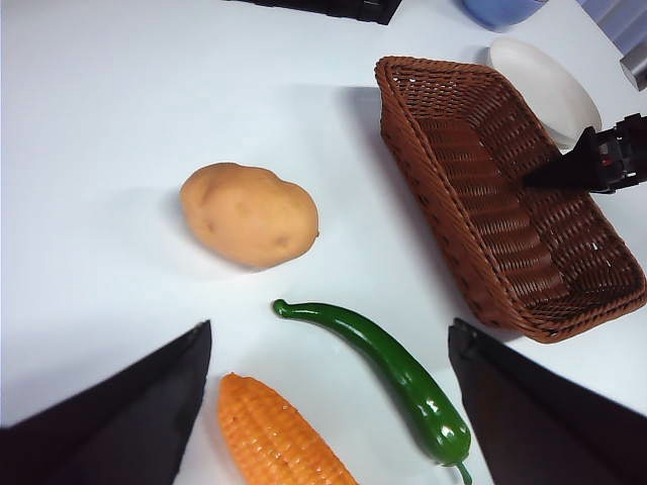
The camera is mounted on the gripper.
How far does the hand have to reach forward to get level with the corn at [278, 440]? 0.066 m.
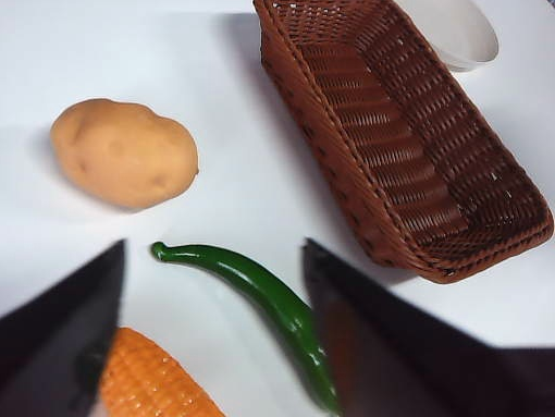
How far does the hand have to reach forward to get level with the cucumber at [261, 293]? 0.150 m.
